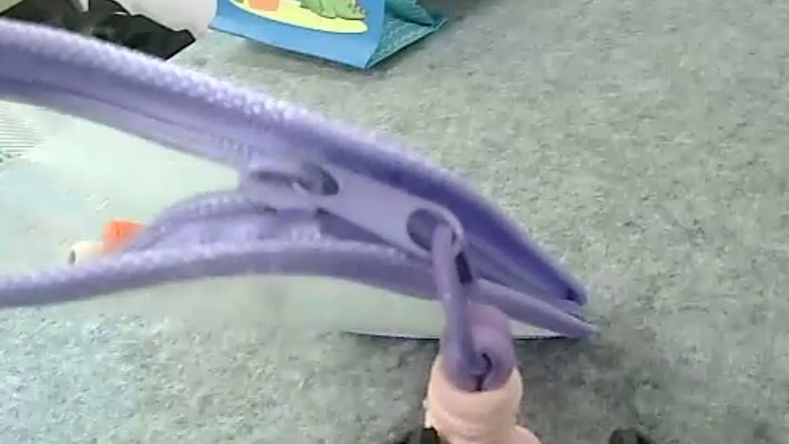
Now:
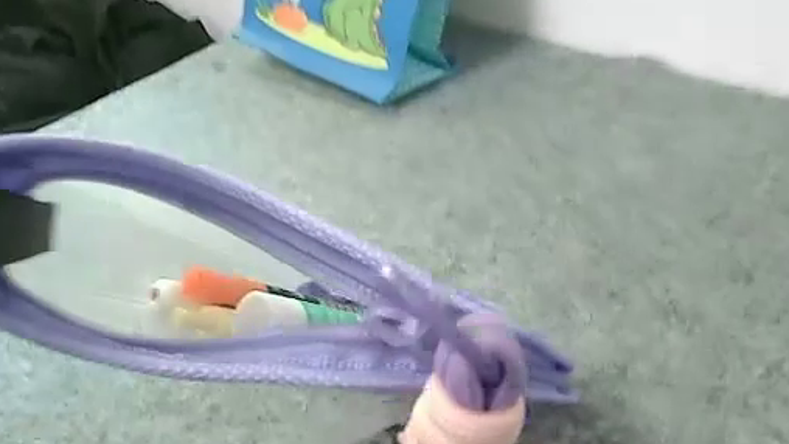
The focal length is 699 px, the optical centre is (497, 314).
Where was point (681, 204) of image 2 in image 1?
[696, 119]
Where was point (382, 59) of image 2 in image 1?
[360, 22]
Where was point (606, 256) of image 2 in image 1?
[618, 186]
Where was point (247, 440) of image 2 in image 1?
[242, 428]
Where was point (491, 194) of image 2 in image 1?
[487, 141]
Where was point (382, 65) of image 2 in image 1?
[361, 28]
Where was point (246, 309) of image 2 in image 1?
moved
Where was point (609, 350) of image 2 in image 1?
[631, 282]
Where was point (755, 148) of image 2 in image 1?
[773, 50]
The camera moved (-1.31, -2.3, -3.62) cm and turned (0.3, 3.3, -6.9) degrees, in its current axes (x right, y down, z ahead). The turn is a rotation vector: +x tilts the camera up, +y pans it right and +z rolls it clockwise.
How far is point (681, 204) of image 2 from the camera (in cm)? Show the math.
In image 1: (696, 119)
Lens distortion: small
Without the rotation = (696, 119) rotated by (-0.3, -3.3, 6.9) degrees = (674, 148)
Shift in y = 148 − 204 = -56 px
Pixels from centre = 148 − 314 = -166 px
Depth = (focal length × move down − pixels from centre × move ahead) ÷ shift = (699 × (-2.3) − (-166) × (-3.62)) ÷ (-56) = (-1607.7 − 600.92) ÷ (-56) = -2208.62 ÷ (-56) = 39.4 cm
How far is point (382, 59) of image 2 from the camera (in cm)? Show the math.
In image 1: (360, 22)
Lens distortion: small
Without the rotation = (360, 22) rotated by (-0.3, -3.3, 6.9) degrees = (355, 6)
Shift in y = 6 − 59 = -53 px
Pixels from centre = 6 − 314 = -308 px
Depth = (focal length × move down − pixels from centre × move ahead) ÷ shift = (699 × (-2.3) − (-308) × (-3.62)) ÷ (-53) = (-1607.7 − 1114.96) ÷ (-53) = -2722.66 ÷ (-53) = 51.4 cm
